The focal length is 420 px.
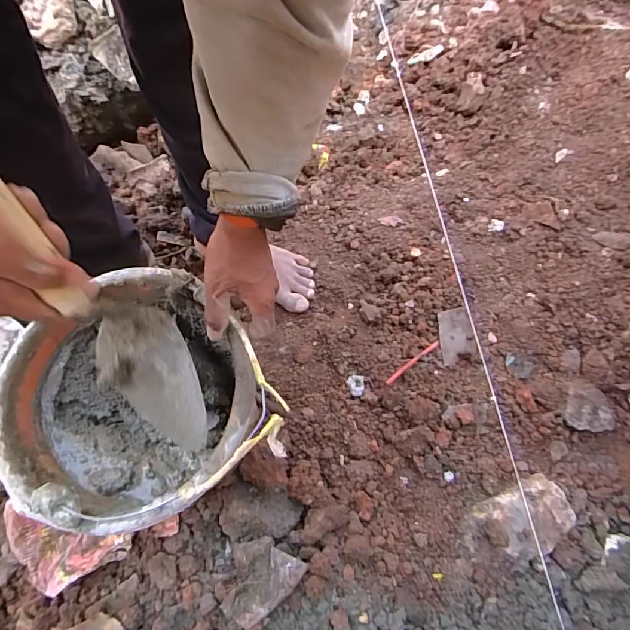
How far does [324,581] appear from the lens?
0.488m

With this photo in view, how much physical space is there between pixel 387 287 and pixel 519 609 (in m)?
0.477

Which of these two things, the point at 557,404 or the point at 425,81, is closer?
the point at 557,404

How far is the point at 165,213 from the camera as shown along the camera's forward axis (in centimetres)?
72.7

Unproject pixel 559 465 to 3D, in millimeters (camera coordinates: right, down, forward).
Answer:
(346, 214, 590)

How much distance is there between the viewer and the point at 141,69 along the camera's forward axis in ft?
1.512

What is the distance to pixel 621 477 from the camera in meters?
0.590

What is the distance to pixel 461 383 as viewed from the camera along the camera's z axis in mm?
649

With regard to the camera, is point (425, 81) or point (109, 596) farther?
point (425, 81)

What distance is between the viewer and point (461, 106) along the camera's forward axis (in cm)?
89.2

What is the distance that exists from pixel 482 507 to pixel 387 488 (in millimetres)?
124

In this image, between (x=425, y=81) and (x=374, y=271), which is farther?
(x=425, y=81)

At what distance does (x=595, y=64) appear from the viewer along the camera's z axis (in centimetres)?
89.4

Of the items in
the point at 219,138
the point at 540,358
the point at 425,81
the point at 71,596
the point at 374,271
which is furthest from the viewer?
the point at 425,81

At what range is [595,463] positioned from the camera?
0.601 m

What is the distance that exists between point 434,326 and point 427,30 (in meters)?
0.788

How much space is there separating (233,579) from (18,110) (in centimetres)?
56.3

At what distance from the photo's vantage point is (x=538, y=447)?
23.44 inches

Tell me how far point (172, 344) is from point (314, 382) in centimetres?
29.5

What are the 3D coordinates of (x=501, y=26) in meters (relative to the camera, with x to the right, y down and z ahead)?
(0.391, -0.603, 0.872)

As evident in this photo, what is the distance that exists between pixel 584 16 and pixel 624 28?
10.2cm

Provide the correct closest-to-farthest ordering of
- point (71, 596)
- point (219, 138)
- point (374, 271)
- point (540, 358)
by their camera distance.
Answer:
point (219, 138) → point (71, 596) → point (540, 358) → point (374, 271)

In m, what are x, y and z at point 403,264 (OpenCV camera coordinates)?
(0.157, -0.090, 0.744)
